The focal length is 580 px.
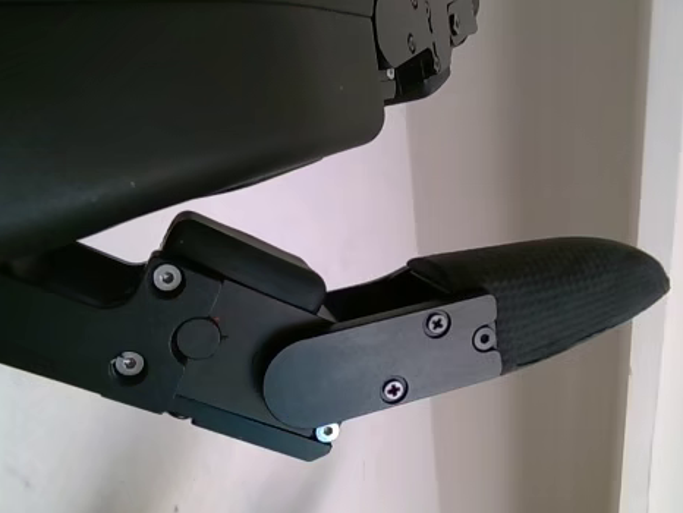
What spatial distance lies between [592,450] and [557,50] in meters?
0.43

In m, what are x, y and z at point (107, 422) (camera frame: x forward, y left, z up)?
(0.221, 0.091, -0.065)

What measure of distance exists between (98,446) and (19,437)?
36 millimetres

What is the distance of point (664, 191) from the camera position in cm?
52.7

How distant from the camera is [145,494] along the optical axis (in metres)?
0.24

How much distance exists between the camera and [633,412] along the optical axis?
60.4 centimetres

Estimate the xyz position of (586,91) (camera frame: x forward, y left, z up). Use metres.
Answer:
(0.522, -0.222, 0.149)

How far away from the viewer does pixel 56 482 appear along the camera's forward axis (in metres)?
0.20

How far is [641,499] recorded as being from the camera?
0.64 meters

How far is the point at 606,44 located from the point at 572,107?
0.06 meters

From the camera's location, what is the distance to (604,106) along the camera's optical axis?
521mm

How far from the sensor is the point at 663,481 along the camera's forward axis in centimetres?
64.3

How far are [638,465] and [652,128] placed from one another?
0.37 metres

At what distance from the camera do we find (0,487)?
0.591ft

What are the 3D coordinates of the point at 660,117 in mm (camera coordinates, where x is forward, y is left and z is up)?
(506, -280, 122)

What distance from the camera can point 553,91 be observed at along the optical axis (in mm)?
534

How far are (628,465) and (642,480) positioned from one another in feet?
0.08
